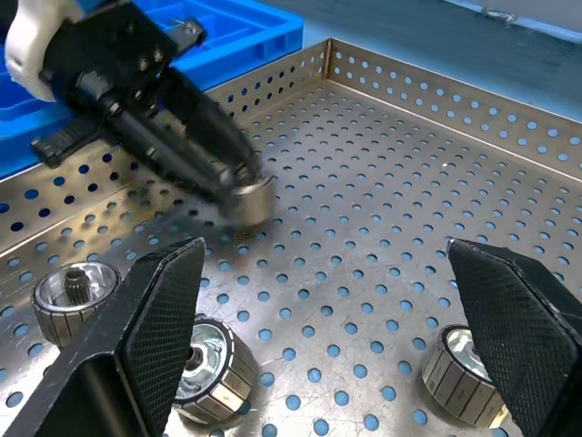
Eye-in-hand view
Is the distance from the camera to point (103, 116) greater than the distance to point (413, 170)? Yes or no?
No
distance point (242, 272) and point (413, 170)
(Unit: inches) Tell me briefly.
6.0 inches
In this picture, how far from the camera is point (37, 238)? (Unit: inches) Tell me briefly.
Around 8.2 inches.
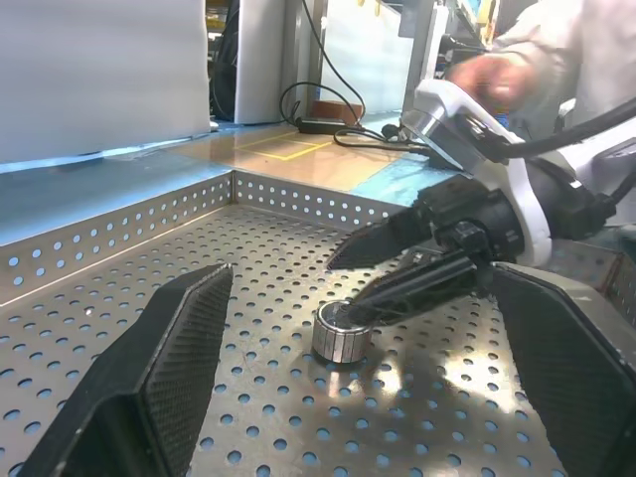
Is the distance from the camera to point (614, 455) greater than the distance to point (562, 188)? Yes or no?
No
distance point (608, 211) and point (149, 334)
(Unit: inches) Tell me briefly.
9.2 inches
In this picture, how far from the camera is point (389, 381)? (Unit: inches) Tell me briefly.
Around 8.6 inches.
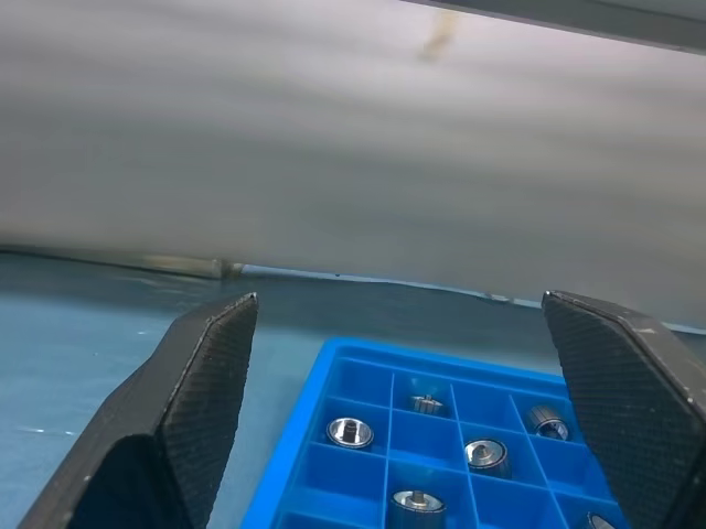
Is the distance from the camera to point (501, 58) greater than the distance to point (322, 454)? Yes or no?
Yes
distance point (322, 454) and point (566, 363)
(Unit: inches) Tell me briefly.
8.5 inches
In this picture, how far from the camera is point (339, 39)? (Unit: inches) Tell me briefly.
Around 22.4 inches.
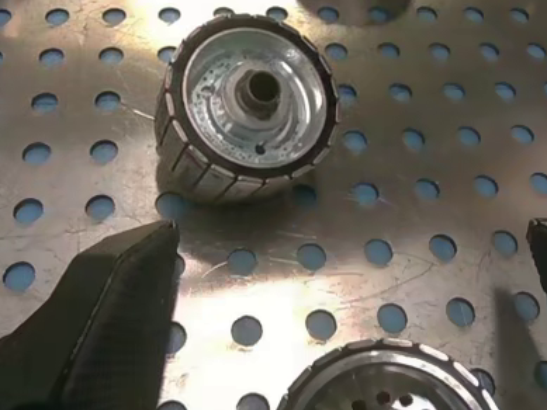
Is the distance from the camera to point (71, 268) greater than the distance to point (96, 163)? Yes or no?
No
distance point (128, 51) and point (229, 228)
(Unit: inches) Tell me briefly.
2.3 inches
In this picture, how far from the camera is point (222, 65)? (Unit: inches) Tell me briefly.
Around 4.5 inches.
